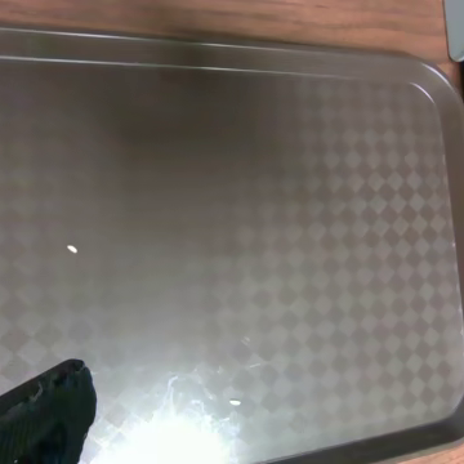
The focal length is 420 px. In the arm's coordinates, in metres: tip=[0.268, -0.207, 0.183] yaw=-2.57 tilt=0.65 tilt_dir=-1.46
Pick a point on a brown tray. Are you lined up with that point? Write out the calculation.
Brown tray: at (173, 212)
Spot straight below the gripper: (189, 316)
Gap right in the image ≈ -0.013 m
Gap up in the image ≈ 0.068 m
Image right, in the arm's axes = (cos(yaw), sin(yaw)) = (cos(-2.57), sin(-2.57)) = (-0.841, -0.541)
Image up, in the arm's axes = (-sin(yaw), cos(yaw)) = (0.541, -0.841)
Move = gap right × image right + gap up × image up = -0.013 × (-0.841, -0.541) + 0.068 × (0.541, -0.841) = (0.048, -0.050) m
Target = tip + move = (0.268, -0.207) + (0.048, -0.050) = (0.316, -0.257) m
Length of the move = √(0.048² + (-0.050)²) = 0.069 m
Lined up (within 0.02 m)? 0.069 ≥ 0.02, so no
